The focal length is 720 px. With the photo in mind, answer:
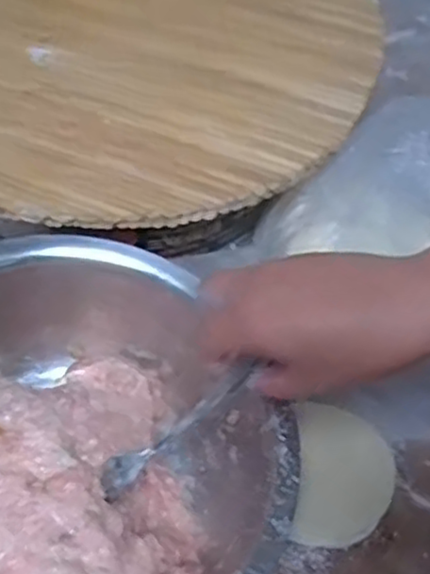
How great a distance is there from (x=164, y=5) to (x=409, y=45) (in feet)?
0.960

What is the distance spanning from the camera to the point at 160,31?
0.613 m

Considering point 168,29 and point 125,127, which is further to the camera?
point 168,29

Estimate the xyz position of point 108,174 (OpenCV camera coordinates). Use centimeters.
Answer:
(-7.6, -7.8, 51.7)

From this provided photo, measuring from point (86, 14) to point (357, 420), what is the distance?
0.392 metres

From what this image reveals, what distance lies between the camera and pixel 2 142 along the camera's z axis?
21.02 inches

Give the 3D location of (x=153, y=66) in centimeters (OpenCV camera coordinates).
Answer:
(-5.0, -16.9, 58.8)

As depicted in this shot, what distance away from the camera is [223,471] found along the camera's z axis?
475 millimetres

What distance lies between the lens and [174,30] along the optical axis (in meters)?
0.614

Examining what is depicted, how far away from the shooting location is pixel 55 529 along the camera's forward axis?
41.9cm

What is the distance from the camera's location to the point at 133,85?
576mm

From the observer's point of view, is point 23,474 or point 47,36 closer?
point 23,474

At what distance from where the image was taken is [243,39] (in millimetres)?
612

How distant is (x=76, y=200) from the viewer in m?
0.501

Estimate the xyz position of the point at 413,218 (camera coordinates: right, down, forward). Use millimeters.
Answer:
(151, -50, 590)

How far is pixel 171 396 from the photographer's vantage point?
520 mm

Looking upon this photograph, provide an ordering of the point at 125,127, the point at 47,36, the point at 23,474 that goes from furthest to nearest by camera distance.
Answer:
the point at 47,36 → the point at 125,127 → the point at 23,474

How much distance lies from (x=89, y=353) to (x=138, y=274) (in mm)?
91

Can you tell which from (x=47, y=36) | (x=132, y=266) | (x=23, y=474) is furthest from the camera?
(x=47, y=36)

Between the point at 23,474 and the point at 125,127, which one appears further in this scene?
the point at 125,127

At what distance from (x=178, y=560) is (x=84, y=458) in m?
0.090

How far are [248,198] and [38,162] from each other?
0.152 m

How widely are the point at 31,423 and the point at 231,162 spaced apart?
23.0cm
